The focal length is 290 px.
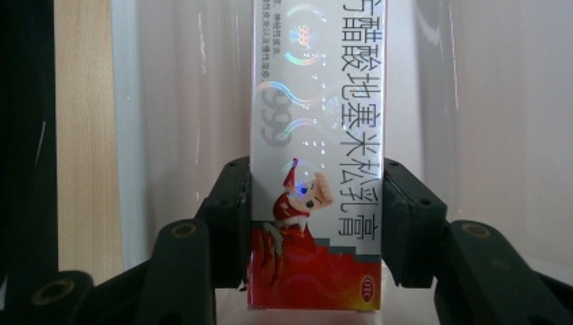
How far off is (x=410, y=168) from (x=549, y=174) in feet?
0.327

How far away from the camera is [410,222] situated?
72 millimetres

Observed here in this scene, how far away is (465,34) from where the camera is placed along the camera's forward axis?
0.207 m

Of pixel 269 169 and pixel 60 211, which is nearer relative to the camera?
pixel 269 169

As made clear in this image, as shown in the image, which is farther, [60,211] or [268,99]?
[60,211]

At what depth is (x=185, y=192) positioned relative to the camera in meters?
0.206

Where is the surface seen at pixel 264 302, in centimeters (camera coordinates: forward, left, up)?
(9.0, 0.7, -4.3)

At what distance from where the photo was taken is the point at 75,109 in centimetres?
20.8

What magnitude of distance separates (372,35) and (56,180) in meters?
0.232

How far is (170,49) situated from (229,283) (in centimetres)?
18.0

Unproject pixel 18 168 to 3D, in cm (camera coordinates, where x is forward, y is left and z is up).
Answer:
(26.8, 24.6, -0.6)

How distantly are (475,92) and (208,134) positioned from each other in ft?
0.625

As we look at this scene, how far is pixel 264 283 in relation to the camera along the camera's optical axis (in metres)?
0.090

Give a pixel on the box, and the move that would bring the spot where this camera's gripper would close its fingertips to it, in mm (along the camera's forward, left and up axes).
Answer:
(315, 183), offset (-23, 0, 0)

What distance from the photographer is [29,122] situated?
0.272 metres

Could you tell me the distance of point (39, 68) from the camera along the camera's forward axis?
0.900ft

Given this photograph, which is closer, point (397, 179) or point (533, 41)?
point (397, 179)

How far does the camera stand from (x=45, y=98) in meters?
0.275
